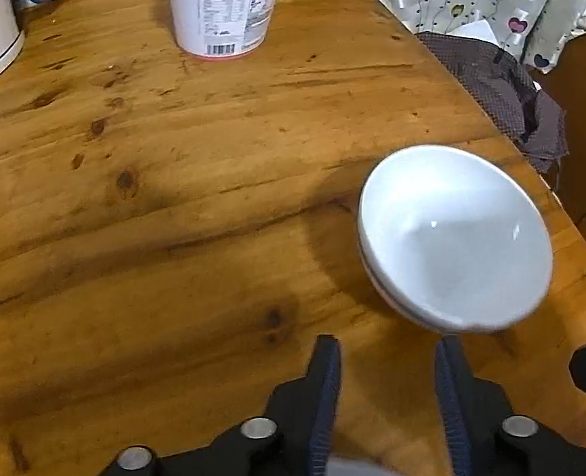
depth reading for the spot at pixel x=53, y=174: 267mm.
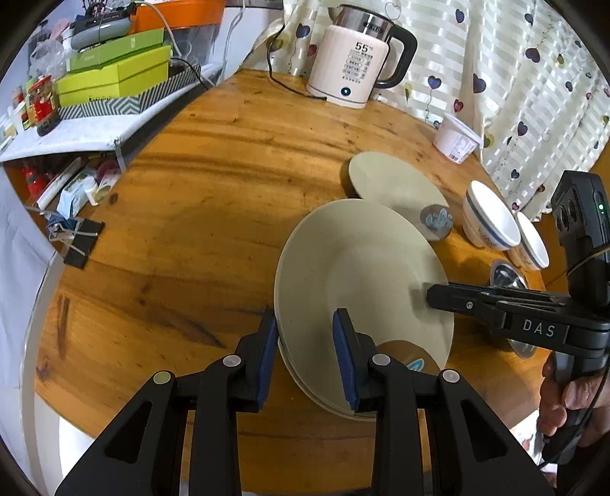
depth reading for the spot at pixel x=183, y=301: 151mm.
